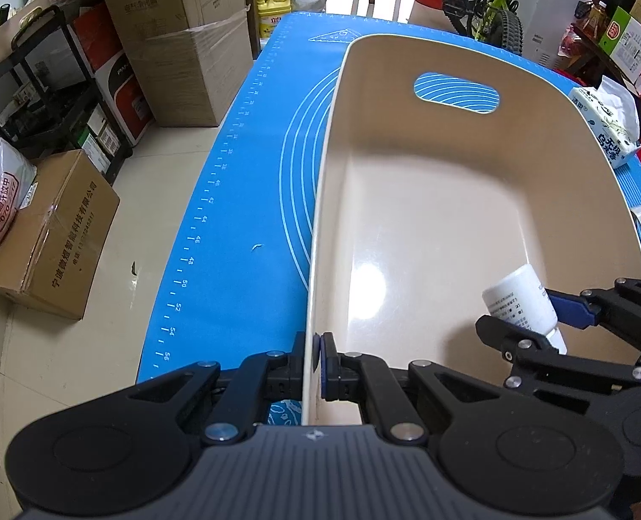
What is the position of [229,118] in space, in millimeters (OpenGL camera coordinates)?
(-99, 155, -310)

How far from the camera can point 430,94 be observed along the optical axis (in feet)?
1.108

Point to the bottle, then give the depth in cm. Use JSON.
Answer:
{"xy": [520, 299], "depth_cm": 14.8}

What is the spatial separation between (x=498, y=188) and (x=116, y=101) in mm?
1012

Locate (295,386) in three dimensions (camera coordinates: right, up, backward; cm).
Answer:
(-0.8, -4.0, -9.3)

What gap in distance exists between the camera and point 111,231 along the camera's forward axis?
2.520 ft

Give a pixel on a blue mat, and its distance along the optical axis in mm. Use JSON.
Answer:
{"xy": [238, 224], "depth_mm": 256}

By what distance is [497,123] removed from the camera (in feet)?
0.789

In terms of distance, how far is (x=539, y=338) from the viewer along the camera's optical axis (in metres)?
0.122

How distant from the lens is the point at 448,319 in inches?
8.79

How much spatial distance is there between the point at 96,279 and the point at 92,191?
24.1 centimetres

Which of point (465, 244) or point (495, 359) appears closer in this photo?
point (495, 359)

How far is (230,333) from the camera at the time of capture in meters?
0.219

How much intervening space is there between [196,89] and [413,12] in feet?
5.218

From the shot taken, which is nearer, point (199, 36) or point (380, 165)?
point (380, 165)

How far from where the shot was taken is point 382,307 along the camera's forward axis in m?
0.227

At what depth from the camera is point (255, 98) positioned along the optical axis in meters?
0.324

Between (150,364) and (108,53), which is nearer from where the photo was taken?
(150,364)

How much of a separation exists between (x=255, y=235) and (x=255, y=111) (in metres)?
0.157
